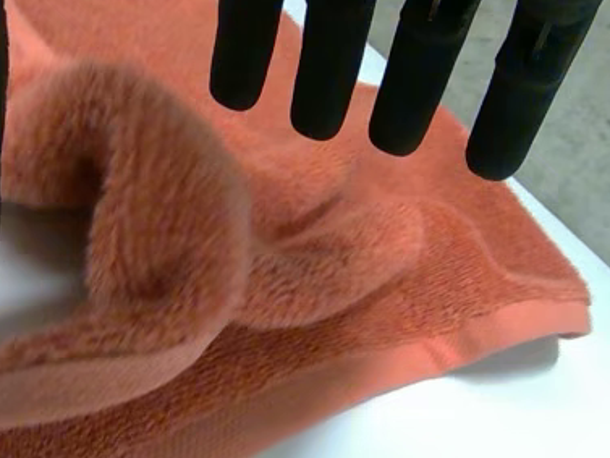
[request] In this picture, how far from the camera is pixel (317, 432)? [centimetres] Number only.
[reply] 17.0
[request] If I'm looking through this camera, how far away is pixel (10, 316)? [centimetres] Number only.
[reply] 13.8
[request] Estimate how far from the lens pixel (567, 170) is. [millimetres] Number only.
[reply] 555
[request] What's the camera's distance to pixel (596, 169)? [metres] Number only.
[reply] 0.542
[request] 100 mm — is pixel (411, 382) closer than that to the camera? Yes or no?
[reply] no
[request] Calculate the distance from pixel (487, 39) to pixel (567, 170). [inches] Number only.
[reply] 5.3
